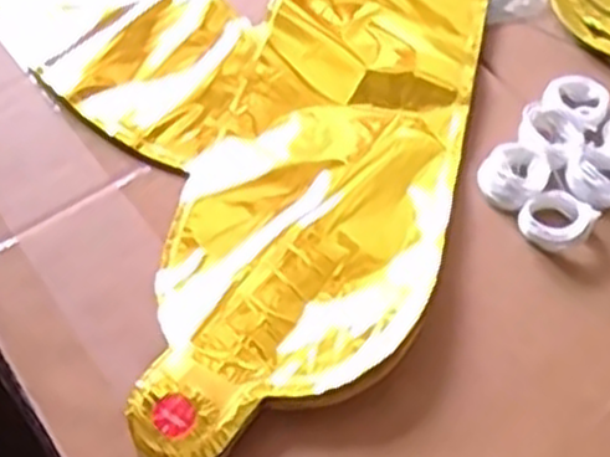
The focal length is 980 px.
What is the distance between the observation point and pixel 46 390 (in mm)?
375

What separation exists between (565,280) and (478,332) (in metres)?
0.04

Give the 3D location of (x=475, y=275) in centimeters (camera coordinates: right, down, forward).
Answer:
(6.7, 1.8, 39.3)

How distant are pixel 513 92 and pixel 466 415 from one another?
0.16 metres

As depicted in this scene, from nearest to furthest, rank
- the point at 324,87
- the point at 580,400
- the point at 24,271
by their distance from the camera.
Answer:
the point at 580,400, the point at 24,271, the point at 324,87

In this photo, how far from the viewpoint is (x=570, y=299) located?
389 mm

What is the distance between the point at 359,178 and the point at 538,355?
0.344ft

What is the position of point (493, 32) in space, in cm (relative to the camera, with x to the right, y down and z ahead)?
(9.2, -9.6, 48.1)

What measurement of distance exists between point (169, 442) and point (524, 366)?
134 millimetres

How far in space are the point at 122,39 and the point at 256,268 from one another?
165 millimetres

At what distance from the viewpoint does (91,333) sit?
386mm

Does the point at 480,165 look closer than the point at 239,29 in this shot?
Yes

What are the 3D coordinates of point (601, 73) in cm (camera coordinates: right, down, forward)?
(13.7, -7.2, 45.7)

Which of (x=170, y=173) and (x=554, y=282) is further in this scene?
(x=170, y=173)

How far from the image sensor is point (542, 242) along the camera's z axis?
401 mm

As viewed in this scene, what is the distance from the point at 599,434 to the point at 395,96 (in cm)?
18.0

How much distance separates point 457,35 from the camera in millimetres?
473

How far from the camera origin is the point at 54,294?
0.40 metres

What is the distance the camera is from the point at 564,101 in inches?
17.34

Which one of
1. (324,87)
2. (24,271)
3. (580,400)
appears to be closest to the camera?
(580,400)

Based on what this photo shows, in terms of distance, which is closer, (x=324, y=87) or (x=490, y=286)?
(x=490, y=286)

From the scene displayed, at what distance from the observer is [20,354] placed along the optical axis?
0.38 meters

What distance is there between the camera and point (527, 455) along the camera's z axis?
1.151 ft
